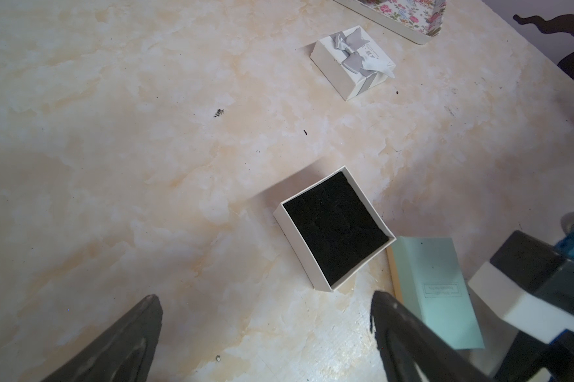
Aiming the tool tip at the white bow box @ [349, 83] without moving forward requires 10 cm to the right and 7 cm up.
The TCP must translate sideways to align with the grey bow @ [358, 62], by 11 cm to the right.
Depth-wise, along the approach, the grey bow @ [358, 62] lies in front of the fingers by 23 cm.
The approach depth from the fingertips to the white bow box @ [349, 83] is about 22 cm.
To bring the jaws onto the grey bow @ [358, 62] vertically in the wrist view, the gripper should travel 9 cm up.
